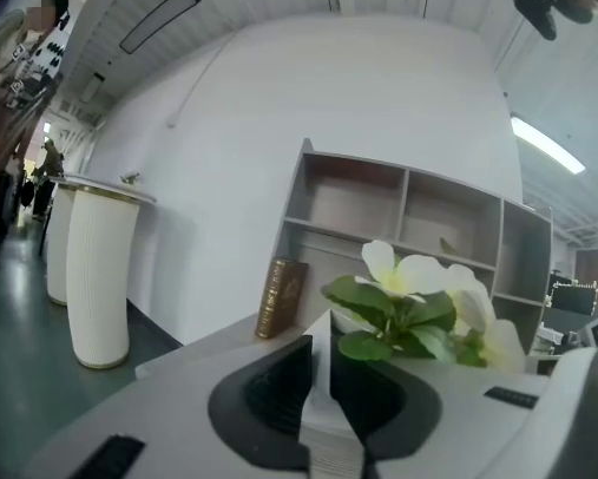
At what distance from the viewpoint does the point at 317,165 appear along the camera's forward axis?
22.14 inches

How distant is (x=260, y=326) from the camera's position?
1.468 ft

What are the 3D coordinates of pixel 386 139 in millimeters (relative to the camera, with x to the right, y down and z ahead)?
(318, -381, 578)

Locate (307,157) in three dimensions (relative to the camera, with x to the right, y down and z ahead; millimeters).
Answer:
(22, -254, 527)

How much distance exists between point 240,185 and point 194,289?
507mm

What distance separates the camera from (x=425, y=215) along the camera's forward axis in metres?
0.503

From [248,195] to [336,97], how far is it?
0.578m

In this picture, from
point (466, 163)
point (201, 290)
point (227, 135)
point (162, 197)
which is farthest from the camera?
point (162, 197)

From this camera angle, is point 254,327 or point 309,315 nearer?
point 254,327

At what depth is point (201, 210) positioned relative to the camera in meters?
0.785

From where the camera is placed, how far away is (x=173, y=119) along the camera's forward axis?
1.019 m

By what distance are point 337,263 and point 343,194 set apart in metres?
0.239

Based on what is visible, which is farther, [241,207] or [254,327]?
[241,207]

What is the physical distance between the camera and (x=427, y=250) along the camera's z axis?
0.375 metres

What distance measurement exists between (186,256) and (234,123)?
2.276 feet

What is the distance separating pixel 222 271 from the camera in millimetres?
706

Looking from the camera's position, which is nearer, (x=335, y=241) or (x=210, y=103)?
(x=335, y=241)

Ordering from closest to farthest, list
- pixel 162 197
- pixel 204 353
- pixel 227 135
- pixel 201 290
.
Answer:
pixel 204 353 → pixel 201 290 → pixel 227 135 → pixel 162 197

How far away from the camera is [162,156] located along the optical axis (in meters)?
0.977

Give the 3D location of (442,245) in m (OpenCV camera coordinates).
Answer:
(0.427, 0.014, 0.434)

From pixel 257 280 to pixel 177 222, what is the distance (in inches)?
21.79

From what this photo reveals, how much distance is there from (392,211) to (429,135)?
0.368 metres

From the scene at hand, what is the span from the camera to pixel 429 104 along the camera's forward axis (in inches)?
21.25
